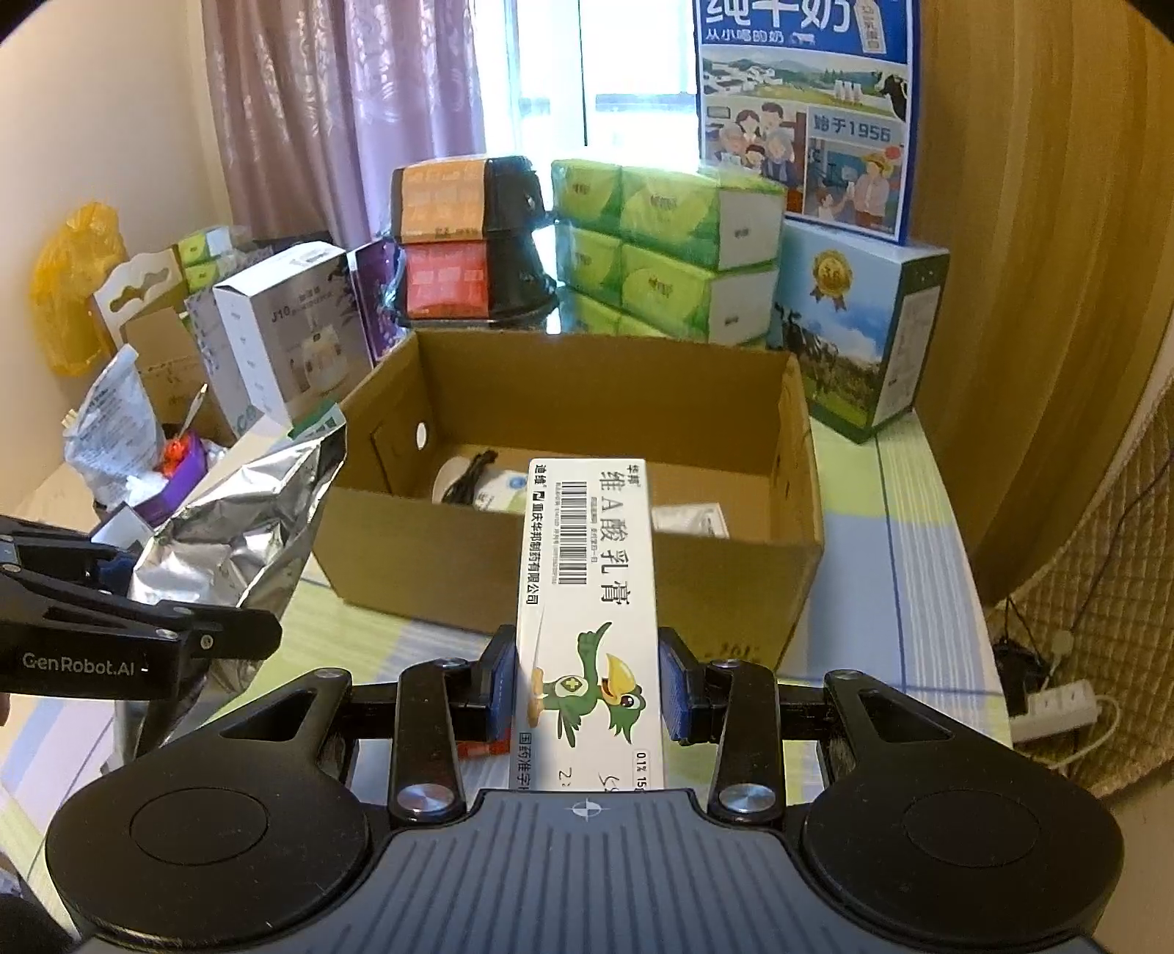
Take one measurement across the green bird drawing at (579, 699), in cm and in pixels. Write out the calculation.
Real size ≈ 2.7 cm
Endpoints: (530, 723), (633, 674)
Size in the image = sqrt((633 - 530)^2 + (723 - 674)^2) = 114 px
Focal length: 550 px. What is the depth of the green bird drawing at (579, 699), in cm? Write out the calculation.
Depth = focal length * real size / size in the image = 550 * 2.7 / 114 = 13.0 cm
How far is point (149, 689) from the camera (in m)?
0.108
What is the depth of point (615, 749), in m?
0.116
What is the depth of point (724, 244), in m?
0.423
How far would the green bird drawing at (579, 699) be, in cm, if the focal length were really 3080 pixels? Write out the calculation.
Depth = focal length * real size / size in the image = 3080 * 2.7 / 114 = 72.9 cm
